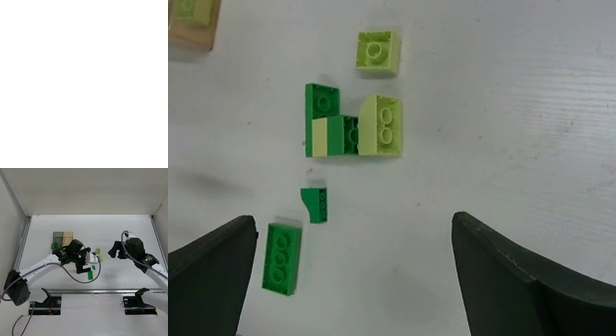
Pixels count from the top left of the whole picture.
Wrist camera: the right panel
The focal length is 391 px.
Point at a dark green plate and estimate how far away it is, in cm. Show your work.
Pixel: (283, 258)
Edges: (278, 293), (286, 224)
Span in pixels = sqrt((286 - 278)**2 + (293 - 224)**2) = 69 px
True span ~ 6.6 cm
Distance = focal length * true span / span in pixels = 391 * 6.6 / 69 = 37.4 cm
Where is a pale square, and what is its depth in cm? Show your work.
Pixel: (376, 52)
Edges: (356, 49), (399, 53)
Span in pixels = sqrt((399 - 356)**2 + (53 - 49)**2) = 43 px
True span ~ 3.6 cm
Distance = focal length * true span / span in pixels = 391 * 3.6 / 43 = 32.7 cm
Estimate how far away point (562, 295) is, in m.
0.071
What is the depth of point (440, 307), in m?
0.314
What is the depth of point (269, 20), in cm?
38.6
